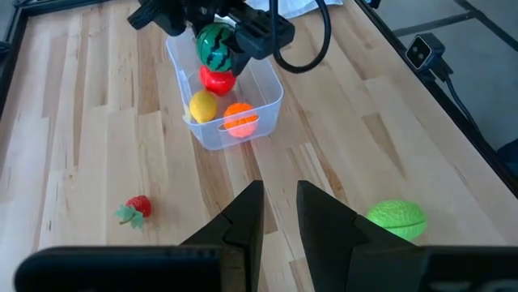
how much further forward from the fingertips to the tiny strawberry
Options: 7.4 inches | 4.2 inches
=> 7.4 inches
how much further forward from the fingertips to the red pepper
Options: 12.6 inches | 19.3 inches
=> 12.6 inches
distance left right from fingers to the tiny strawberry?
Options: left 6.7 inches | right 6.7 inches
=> left 6.7 inches
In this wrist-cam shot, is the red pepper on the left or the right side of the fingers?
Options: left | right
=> left
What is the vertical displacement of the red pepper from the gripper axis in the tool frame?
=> Up 0.7 inches
